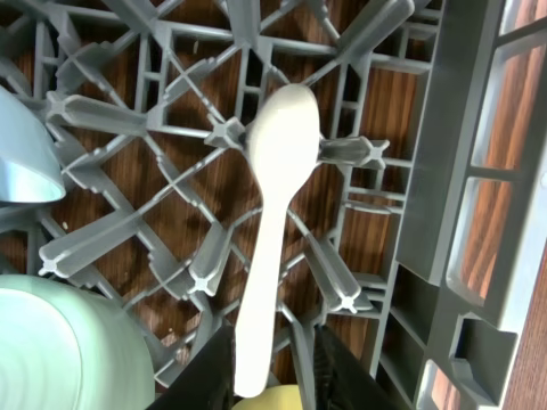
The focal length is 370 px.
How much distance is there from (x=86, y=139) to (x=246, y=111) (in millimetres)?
91

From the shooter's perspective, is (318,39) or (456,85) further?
(318,39)

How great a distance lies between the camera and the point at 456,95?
0.546ft

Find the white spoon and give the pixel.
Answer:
[278,216]

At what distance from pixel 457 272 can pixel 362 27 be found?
115 millimetres

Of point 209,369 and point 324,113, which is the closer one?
point 209,369

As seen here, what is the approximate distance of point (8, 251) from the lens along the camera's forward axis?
209 millimetres

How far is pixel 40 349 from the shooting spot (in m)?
0.140

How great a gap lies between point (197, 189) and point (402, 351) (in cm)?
14.4

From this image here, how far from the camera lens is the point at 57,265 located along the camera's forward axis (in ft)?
0.413

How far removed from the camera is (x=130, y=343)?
169mm

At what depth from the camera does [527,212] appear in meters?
0.119

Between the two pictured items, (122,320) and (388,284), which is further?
(388,284)

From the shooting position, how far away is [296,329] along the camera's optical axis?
0.208 meters

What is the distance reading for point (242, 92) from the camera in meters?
0.195

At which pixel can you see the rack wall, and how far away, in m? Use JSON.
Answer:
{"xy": [460, 229], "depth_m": 0.163}

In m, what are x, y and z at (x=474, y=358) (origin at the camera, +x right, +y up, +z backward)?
(0.081, -0.062, -0.147)

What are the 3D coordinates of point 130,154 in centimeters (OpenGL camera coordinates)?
(-8.1, 2.9, -20.9)

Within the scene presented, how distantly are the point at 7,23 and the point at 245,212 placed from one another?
15.9 centimetres
